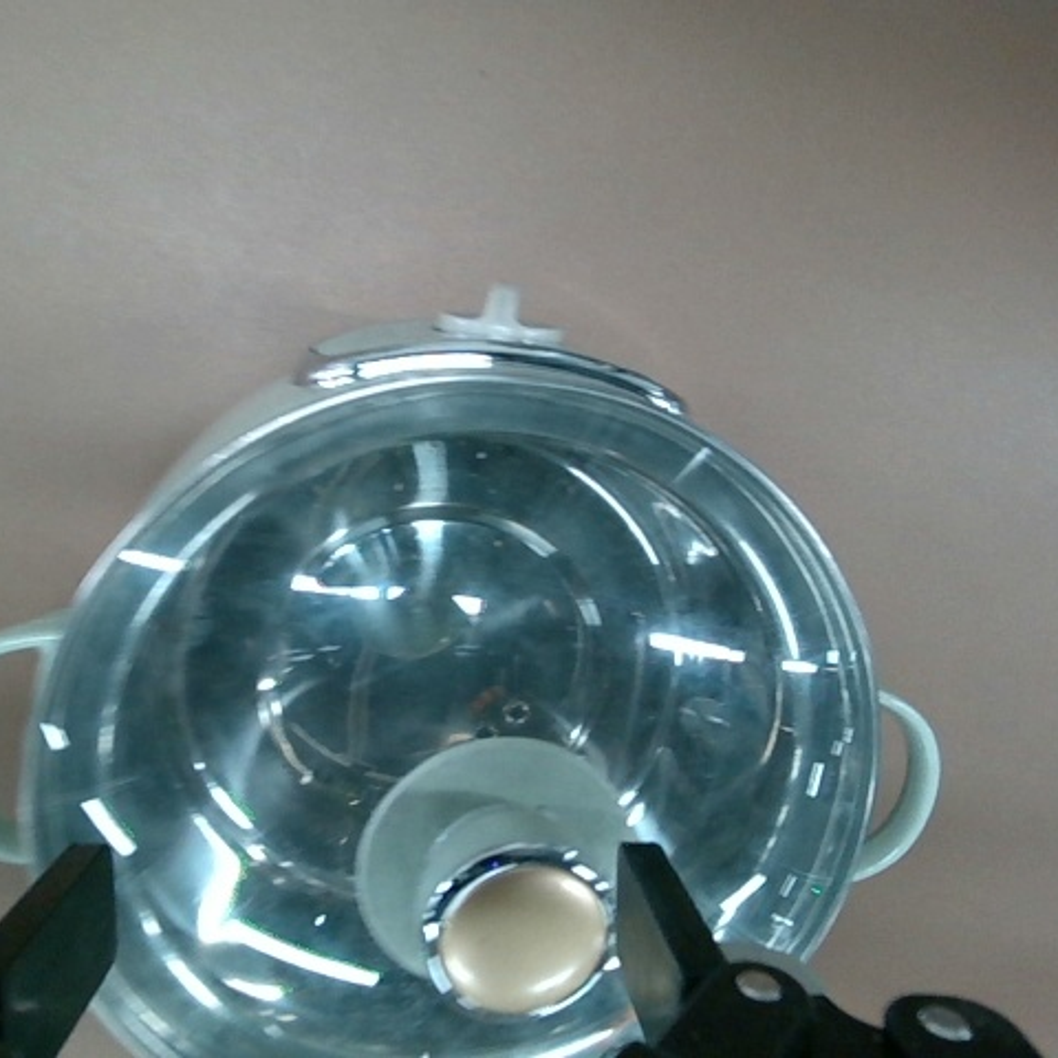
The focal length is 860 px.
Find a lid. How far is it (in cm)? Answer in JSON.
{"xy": [382, 589], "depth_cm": 26.7}
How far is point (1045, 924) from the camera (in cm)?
44.8
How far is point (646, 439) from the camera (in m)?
0.228
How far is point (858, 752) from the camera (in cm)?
24.2
